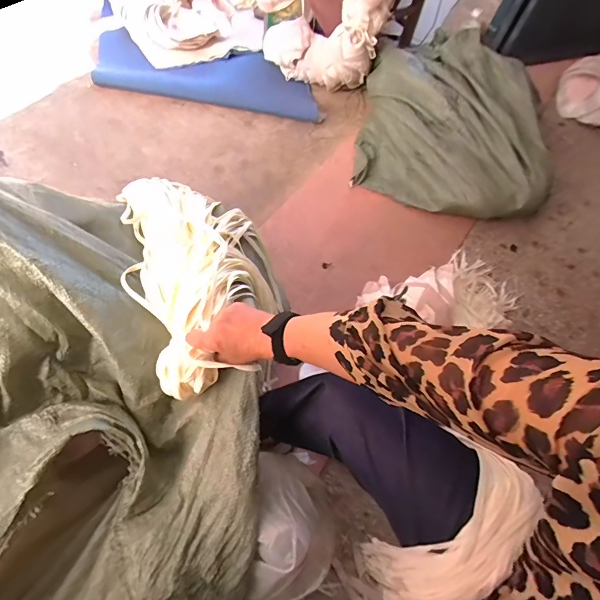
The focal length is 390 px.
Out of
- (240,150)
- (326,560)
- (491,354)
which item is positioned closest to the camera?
(491,354)

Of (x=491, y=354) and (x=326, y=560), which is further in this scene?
(x=326, y=560)

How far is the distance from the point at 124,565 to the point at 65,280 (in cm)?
37.3

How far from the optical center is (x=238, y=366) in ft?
1.705

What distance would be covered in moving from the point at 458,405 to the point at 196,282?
40.3 centimetres

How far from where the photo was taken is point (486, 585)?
38.1cm

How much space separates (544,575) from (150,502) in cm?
46.6

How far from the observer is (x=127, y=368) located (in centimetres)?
53.2

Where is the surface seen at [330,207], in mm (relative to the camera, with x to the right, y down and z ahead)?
(93, -280, 1188)

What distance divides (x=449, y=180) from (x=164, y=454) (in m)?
1.079

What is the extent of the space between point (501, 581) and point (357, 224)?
964 millimetres

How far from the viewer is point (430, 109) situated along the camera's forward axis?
1.238 metres

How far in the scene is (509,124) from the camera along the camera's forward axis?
3.845 feet

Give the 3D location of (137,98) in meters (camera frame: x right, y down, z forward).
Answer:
(-0.583, -0.723, 1.403)

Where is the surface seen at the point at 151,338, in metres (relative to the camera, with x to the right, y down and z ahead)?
(-0.214, 0.055, 0.563)

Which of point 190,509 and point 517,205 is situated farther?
point 517,205

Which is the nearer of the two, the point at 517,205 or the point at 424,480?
the point at 424,480

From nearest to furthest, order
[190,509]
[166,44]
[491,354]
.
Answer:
1. [491,354]
2. [190,509]
3. [166,44]

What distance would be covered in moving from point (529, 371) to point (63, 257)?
55.3 centimetres

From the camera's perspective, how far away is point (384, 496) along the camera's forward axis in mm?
453

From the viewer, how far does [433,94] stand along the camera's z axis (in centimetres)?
124.7

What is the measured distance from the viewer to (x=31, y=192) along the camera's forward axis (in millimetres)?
612

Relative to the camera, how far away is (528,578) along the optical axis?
27.5 centimetres
